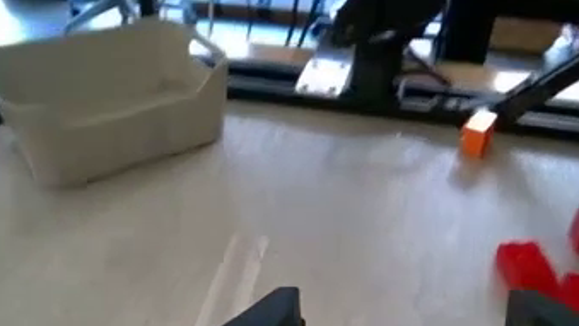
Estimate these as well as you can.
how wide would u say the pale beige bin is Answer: 7.2 in.
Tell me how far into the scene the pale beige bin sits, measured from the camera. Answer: 21.7 in.
